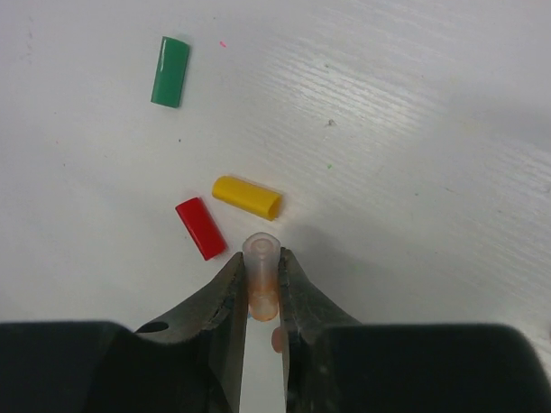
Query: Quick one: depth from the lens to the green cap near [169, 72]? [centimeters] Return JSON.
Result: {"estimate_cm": 16.7}
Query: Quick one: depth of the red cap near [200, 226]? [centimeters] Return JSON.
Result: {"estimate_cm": 17.5}
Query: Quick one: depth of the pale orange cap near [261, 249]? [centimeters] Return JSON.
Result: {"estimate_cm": 12.6}
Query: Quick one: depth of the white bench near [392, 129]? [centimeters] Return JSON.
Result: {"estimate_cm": 13.9}
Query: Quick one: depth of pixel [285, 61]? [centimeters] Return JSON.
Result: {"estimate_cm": 15.1}
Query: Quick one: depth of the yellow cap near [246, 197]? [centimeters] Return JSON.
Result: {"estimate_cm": 16.0}
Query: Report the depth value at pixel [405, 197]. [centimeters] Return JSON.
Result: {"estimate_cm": 14.1}
